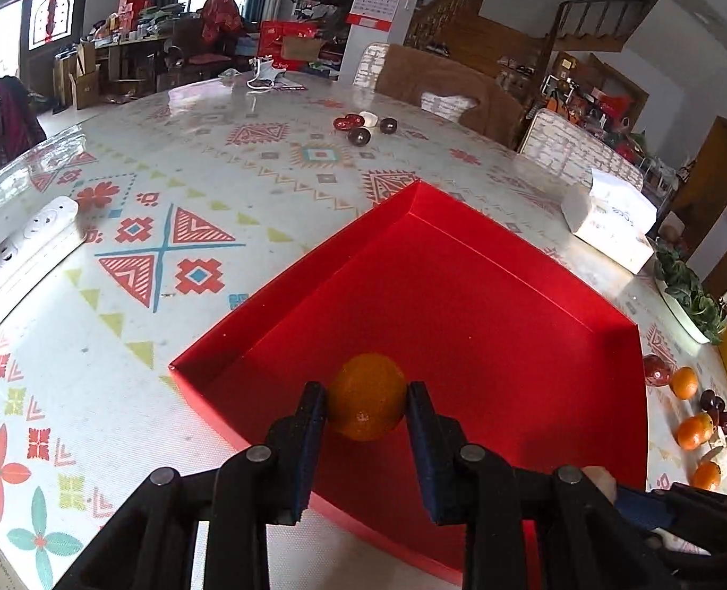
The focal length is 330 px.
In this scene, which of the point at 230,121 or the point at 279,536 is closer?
the point at 279,536

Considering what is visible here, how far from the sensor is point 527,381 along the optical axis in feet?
0.605

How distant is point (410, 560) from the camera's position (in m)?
0.094

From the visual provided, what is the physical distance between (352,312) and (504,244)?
0.144m

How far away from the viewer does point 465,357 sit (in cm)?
18.5

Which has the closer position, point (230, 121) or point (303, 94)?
point (230, 121)

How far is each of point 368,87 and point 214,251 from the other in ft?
2.721

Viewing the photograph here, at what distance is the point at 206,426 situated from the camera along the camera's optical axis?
0.127 metres

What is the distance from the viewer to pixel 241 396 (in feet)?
0.453

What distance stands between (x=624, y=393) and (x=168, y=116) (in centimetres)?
60.2

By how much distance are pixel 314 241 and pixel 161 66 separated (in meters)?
3.640

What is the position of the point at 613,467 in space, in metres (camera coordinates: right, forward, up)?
(0.163, 0.142, -0.110)

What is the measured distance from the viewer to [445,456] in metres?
0.076

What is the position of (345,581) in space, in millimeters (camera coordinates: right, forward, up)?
(-7, 94, -116)

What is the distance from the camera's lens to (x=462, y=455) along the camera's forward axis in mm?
74

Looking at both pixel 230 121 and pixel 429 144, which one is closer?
pixel 230 121

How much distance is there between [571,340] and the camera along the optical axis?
222 mm
